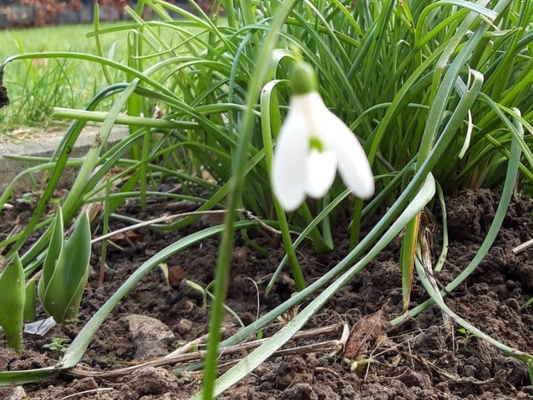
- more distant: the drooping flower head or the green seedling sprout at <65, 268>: green seedling sprout
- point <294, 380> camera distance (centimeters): 56.5
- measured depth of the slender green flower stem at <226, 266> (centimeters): 31.3
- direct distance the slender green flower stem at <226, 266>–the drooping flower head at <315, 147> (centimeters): 3.4
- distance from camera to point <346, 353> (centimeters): 58.9
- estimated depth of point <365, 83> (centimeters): 68.2
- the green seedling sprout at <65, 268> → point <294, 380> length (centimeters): 11.2
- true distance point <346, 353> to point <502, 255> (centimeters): 10.2
